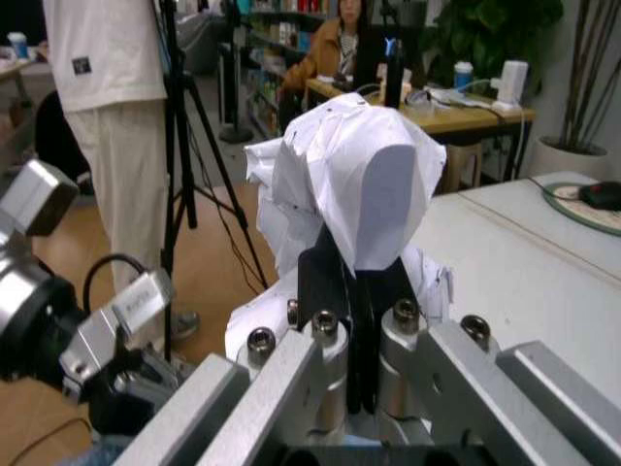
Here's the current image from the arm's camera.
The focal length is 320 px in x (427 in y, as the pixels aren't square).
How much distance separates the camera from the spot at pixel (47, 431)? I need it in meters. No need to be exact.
Roughly 1.14 m from the viewpoint.
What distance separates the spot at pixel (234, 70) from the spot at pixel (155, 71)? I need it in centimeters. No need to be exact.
About 278 cm apart.
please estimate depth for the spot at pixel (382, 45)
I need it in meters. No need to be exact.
The camera is 1.52 m from the spot at pixel (382, 45).
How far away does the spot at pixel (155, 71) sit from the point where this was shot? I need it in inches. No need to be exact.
Close to 33 in.
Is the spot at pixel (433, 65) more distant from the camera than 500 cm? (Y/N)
N
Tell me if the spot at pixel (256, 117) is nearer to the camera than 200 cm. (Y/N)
N
